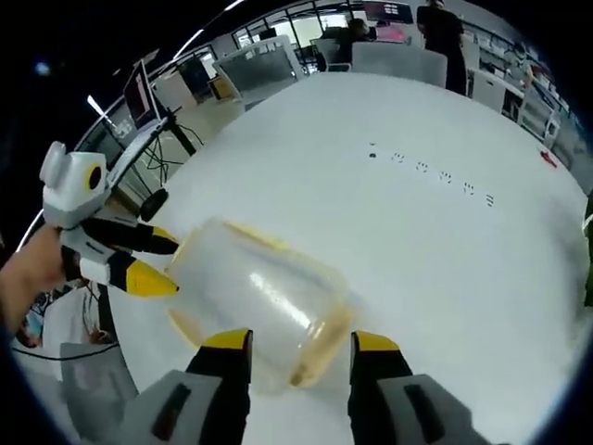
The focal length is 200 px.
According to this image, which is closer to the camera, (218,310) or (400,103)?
(218,310)

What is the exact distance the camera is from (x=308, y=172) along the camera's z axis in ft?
0.98

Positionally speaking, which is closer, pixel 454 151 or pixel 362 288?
pixel 362 288

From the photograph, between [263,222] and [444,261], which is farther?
[263,222]

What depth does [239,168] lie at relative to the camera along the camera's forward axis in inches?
14.41

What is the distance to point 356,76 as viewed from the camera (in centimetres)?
52.6

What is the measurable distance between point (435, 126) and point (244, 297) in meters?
0.47

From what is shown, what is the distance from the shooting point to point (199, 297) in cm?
24.2

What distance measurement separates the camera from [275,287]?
8.63 inches

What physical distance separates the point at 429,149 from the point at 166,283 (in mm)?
406

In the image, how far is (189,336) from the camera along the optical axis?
215 millimetres

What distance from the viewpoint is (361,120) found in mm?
344

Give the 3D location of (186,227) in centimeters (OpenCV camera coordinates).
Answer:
(-20.8, -1.7, 32.6)

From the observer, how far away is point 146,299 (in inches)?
10.70

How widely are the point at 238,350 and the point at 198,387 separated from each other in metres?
0.03

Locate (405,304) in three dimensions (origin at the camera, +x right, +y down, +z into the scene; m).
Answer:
(0.109, 0.069, 0.168)

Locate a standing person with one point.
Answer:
(443, 33)

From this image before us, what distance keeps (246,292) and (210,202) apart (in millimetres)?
200
